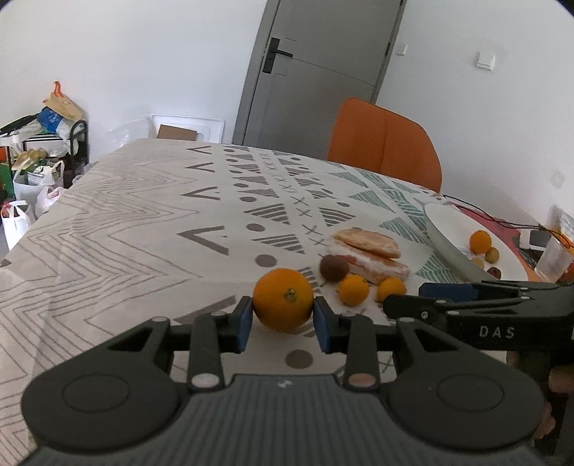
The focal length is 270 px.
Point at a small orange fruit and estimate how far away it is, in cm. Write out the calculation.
Location: (282, 293)
Edges: (265, 274), (300, 325)
Span in the image = sqrt((300 - 265)**2 + (325 - 274)**2) = 62 px
Real span ~ 3.5 cm
Distance = focal length * real span / span in the image = 270 * 3.5 / 62 = 15.2 cm
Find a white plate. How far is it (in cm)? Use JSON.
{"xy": [449, 228], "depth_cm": 37.8}
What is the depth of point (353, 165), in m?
0.76
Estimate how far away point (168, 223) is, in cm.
23.1
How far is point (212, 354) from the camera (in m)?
0.07
